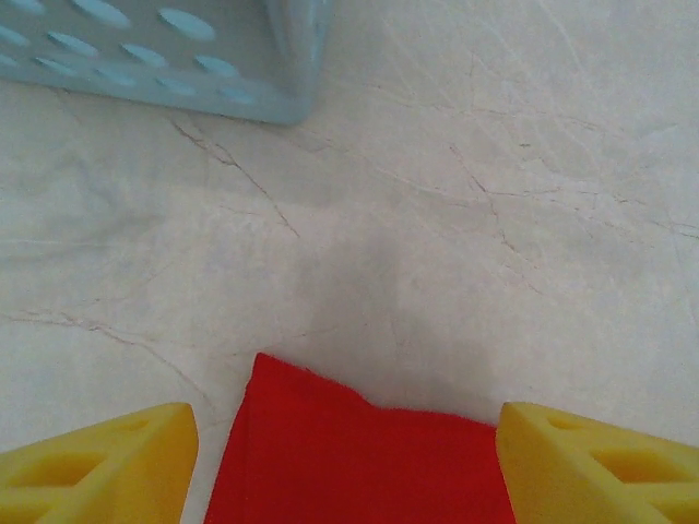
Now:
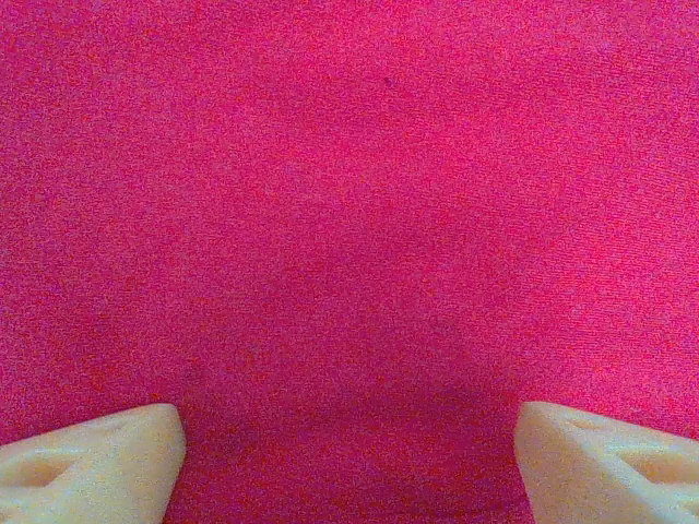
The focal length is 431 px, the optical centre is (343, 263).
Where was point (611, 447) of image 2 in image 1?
on the gripper
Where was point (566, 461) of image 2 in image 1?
on the gripper
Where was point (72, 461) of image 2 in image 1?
on the gripper
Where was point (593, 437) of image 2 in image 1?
on the gripper
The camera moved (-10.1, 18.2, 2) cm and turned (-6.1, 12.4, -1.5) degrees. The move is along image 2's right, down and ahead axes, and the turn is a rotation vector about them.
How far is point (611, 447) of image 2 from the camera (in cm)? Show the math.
Match in image 1: it moves with the camera, so can't triangulate
Depth by eye ~ 7.0 cm
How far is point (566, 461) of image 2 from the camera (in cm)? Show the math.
Match in image 1: it moves with the camera, so can't triangulate
Depth by eye ~ 7.4 cm
